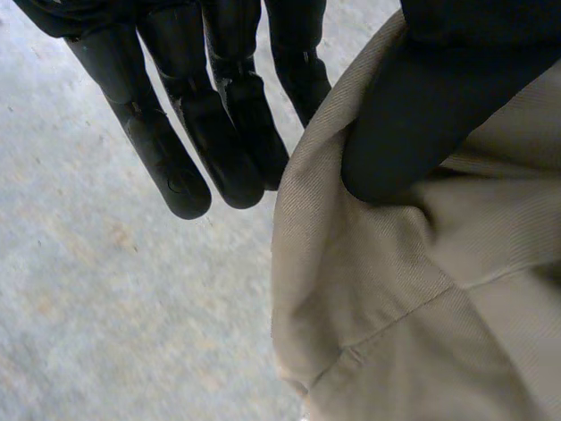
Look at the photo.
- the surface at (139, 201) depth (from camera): 56 centimeters.
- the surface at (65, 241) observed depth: 54 centimeters.
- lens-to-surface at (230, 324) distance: 56 centimeters.
